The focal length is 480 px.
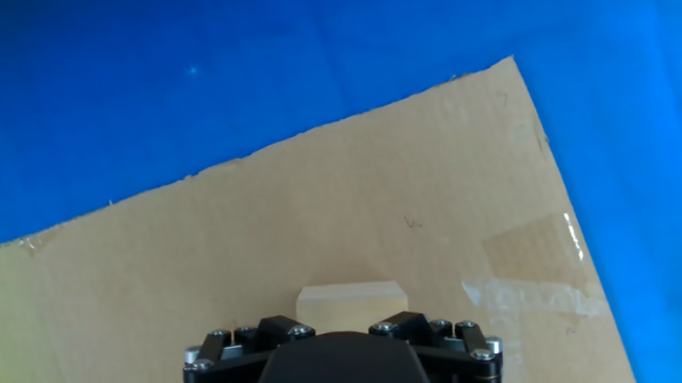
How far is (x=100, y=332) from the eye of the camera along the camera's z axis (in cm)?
31.5

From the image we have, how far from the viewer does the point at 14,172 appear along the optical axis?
12.62 inches

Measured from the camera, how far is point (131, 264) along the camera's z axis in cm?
31.8

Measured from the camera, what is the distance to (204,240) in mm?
319

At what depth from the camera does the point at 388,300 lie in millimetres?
266

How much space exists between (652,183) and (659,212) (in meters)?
0.020

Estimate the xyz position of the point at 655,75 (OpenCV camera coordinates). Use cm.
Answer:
(21.4, -8.5, 33.2)

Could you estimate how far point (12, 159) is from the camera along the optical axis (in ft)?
1.053

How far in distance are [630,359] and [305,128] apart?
270 mm

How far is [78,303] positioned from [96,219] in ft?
0.184

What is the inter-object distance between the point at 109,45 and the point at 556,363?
1.206 feet

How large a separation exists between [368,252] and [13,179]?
24.1 cm

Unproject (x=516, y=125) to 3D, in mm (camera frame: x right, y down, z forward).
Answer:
(115, -50, 326)

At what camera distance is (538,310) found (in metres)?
0.321

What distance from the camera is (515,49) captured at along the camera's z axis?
1.082 feet

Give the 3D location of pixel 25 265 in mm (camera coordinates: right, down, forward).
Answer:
(-211, 44, 317)

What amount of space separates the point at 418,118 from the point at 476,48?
0.208 ft

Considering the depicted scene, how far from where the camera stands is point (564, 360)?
0.321 meters
